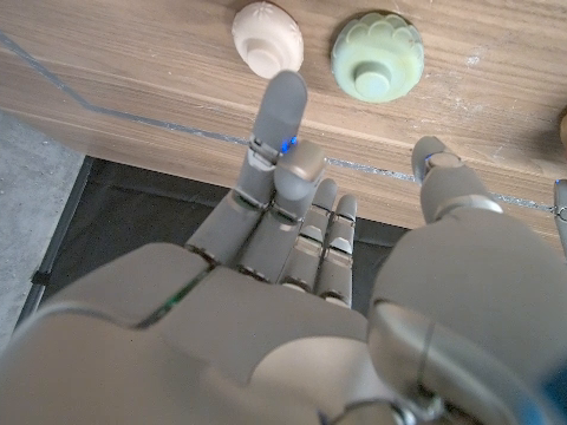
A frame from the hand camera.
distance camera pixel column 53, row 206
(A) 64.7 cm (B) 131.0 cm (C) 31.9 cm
(A) 64.7 cm
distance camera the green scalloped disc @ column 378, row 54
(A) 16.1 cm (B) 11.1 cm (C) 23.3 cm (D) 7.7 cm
(A) 16.1 cm
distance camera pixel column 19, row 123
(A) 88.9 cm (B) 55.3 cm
(B) 55.3 cm
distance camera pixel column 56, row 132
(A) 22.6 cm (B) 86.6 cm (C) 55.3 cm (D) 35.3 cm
(C) 55.3 cm
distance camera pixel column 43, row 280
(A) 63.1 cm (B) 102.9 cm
(A) 63.1 cm
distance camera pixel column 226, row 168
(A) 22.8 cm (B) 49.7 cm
(B) 49.7 cm
